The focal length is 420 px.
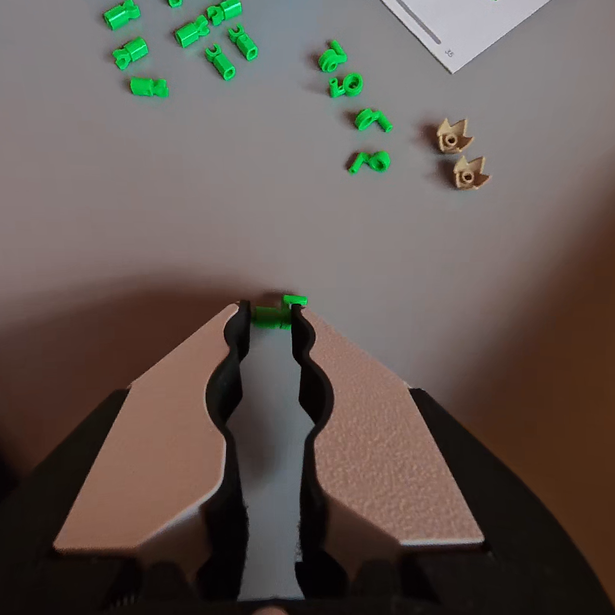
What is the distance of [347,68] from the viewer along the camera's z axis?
191mm

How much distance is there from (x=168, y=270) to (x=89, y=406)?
58 millimetres

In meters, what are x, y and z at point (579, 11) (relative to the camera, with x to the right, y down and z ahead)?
(0.121, -0.133, 0.213)

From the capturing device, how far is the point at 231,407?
106mm

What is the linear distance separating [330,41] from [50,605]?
0.214m

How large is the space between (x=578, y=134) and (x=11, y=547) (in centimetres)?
23.9

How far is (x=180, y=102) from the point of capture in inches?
6.96

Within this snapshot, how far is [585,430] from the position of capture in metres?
0.166

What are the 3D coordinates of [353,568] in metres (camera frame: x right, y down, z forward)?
(0.008, 0.046, 0.070)

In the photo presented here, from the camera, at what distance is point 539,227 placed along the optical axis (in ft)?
0.605

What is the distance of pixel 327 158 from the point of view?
0.180 meters

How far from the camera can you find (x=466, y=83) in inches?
7.74

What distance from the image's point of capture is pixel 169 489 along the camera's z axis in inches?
2.67

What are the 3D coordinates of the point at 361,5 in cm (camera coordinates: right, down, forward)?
(2.2, -13.1, 19.9)

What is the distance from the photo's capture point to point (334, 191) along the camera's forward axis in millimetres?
176
